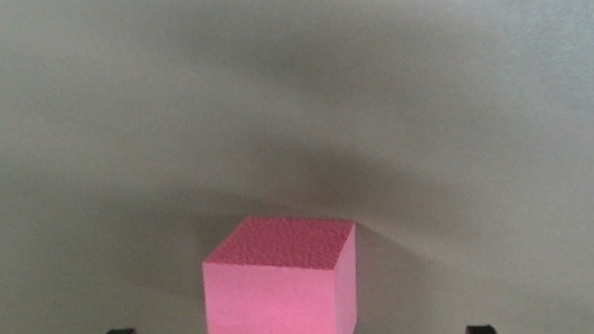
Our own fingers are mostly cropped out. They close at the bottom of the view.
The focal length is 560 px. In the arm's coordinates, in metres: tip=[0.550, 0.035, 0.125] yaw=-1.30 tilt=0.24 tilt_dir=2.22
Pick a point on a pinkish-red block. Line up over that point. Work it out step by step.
Pinkish-red block: pixel (281, 278)
Spot straight below the gripper: (371, 197)
Gap right in the picture ~ -0.030 m
Gap up in the picture ~ -0.020 m
Picture right, in the arm's axes = (cos(yaw), sin(yaw)) = (cos(-1.30), sin(-1.30)) = (0.267, -0.964)
Picture up, in the arm's axes = (-sin(yaw), cos(yaw)) = (0.964, 0.267)
Move = gap right * picture right + gap up * picture up = -0.030 * (0.267, -0.964) + (-0.020) * (0.964, 0.267) = (-0.027, 0.024) m
Target = tip + move = (0.550, 0.035) + (-0.027, 0.024) = (0.523, 0.059) m
Distance to move = sqrt((-0.027)**2 + 0.024**2) = 0.036 m
Already lined up (within 0.02 m)? 0.036 >= 0.02, so no
